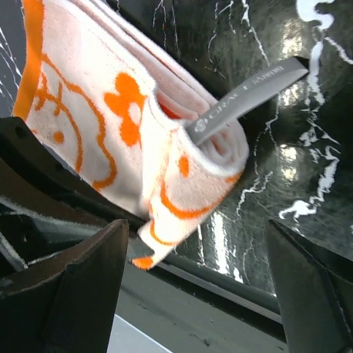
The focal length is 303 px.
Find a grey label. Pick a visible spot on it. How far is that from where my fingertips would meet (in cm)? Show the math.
Where the fingertips would meet: at (196, 227), depth: about 14.9 cm
Grey label: at (247, 96), depth: about 13.3 cm
Ahead = object depth - fingertip depth = 13.3 - 14.9 = -1.6 cm
Right of the fingertips: about 2.3 cm
Down from the fingertips: about -6.0 cm
Total distance = sqrt(ahead^2 + right^2 + down^2) = sqrt((-1.6)^2 + 2.3^2 + (-6.0)^2) = 6.6 cm
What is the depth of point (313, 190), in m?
0.158
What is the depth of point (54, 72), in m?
0.221
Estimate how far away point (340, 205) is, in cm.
15.2
